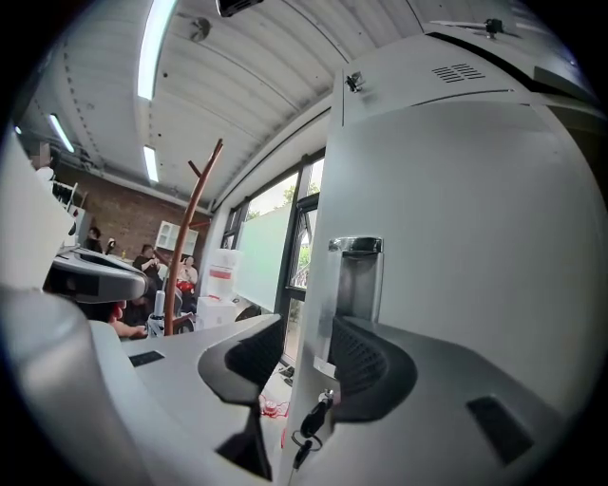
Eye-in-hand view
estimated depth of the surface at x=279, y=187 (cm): 204.6
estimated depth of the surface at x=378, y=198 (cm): 11.0
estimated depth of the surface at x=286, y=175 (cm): 195.8
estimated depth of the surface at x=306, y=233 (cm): 146.6
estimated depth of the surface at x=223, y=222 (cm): 325.3
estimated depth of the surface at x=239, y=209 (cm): 307.7
